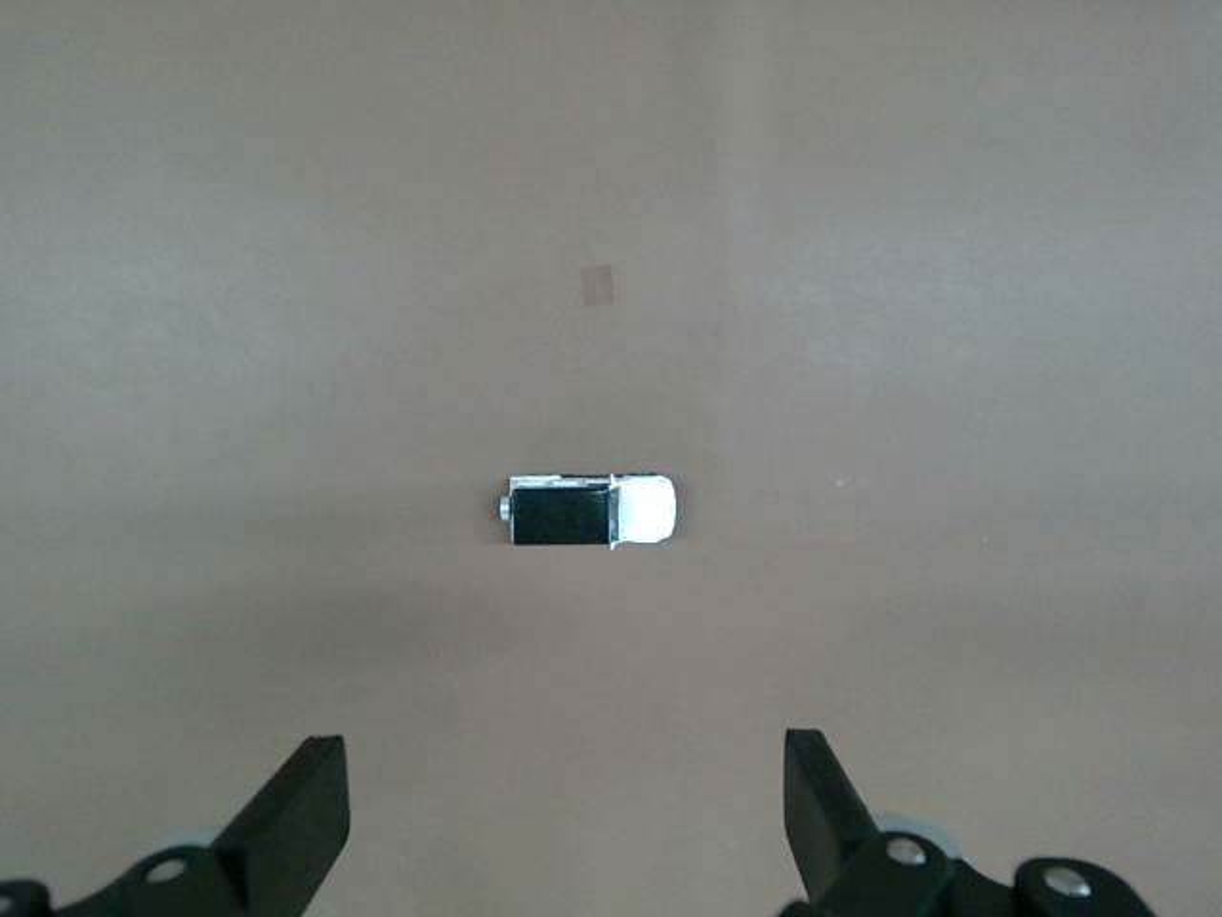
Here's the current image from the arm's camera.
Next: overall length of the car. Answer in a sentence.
At full length, the car measures close to 0.131 m.
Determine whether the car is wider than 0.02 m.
yes
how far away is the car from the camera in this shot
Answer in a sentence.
From where the picture was taken, the car is about 0.549 m away.
